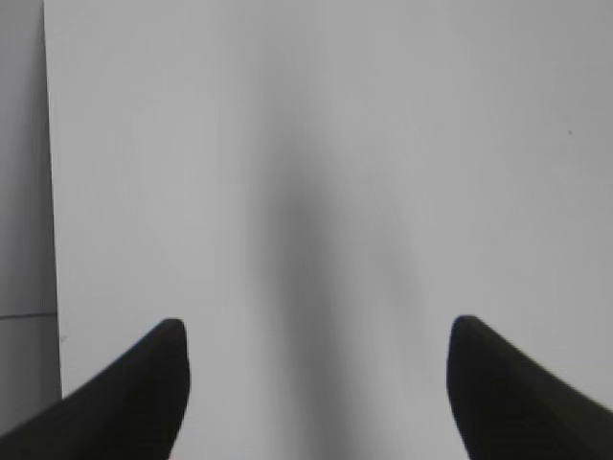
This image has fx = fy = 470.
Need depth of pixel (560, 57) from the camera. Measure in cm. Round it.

Somewhere near 38 centimeters.

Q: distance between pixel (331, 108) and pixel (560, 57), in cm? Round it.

Straight line: 19 centimeters.

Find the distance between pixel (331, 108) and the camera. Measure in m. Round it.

About 0.42 meters from the camera.

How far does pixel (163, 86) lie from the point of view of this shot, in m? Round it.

The depth is 0.46 meters.

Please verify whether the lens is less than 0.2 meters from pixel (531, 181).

no

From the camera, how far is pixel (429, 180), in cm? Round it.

About 39 centimeters.

